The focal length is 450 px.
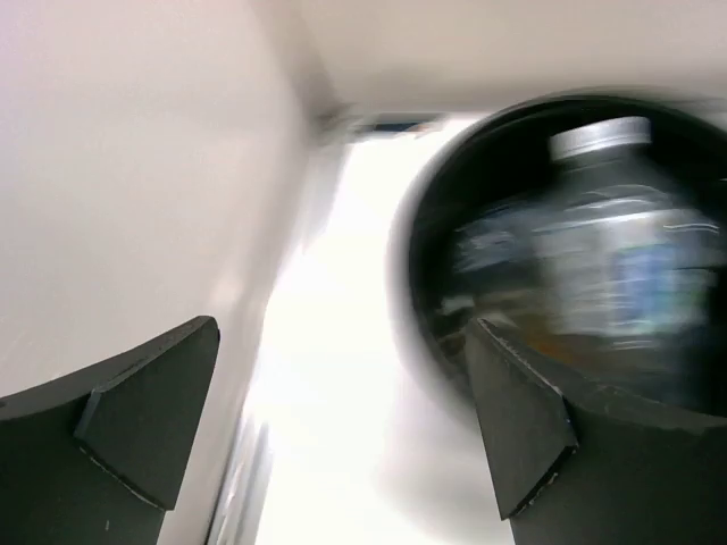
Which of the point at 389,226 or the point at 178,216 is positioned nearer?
the point at 178,216

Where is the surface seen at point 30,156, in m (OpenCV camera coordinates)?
(-0.219, -0.081, 0.297)

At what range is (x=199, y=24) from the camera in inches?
16.75

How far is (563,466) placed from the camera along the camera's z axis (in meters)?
0.077

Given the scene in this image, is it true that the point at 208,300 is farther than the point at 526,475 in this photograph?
Yes

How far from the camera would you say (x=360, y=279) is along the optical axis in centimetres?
58.2

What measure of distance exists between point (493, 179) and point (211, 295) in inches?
12.87

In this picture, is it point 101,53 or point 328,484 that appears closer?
point 101,53

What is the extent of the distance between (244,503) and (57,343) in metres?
0.314

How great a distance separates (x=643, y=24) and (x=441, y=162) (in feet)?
1.277

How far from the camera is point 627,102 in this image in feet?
1.009

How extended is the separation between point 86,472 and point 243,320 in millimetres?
501

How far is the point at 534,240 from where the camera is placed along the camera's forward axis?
1.122 feet

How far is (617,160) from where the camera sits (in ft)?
1.104

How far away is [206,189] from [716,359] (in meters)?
0.455

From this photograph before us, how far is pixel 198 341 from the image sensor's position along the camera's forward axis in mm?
135

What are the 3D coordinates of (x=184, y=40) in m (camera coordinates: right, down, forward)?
(-0.158, -0.220, 0.411)

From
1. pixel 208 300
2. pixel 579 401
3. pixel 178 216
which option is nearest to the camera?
pixel 579 401

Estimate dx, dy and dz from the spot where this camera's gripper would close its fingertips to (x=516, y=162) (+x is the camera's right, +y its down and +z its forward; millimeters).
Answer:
(131, -106, 197)

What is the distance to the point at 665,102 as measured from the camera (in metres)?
0.301

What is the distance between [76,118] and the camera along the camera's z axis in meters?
0.324

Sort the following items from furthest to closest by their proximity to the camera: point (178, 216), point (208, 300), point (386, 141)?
point (386, 141), point (208, 300), point (178, 216)

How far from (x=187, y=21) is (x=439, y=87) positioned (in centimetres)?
38.1

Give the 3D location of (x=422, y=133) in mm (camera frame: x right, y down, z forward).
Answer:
(97, -208, 644)

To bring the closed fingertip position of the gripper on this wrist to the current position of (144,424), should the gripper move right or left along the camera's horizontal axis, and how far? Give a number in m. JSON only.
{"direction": "left", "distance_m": 0.043}

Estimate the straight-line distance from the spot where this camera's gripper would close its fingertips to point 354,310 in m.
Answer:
0.419

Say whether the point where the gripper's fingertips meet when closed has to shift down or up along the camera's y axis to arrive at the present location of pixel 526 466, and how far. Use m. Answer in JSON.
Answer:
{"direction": "down", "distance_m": 0.024}
